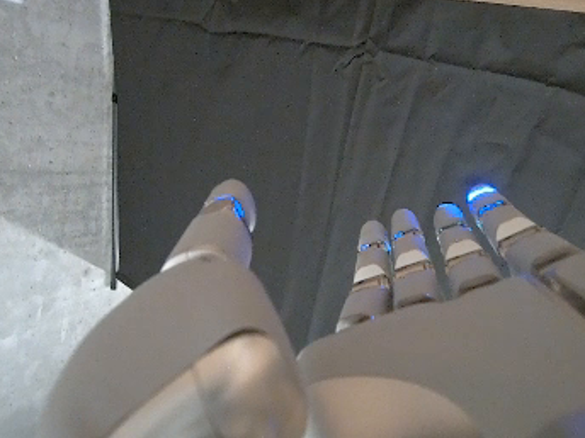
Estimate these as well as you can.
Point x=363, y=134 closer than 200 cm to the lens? yes
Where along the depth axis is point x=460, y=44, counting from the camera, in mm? 598 mm, roughly.
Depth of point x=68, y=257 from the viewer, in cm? I'd estimate 111.6 cm.
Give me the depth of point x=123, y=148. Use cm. 108.1 cm, roughly.
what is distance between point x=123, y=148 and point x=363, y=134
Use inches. Straight line: 28.0 in.
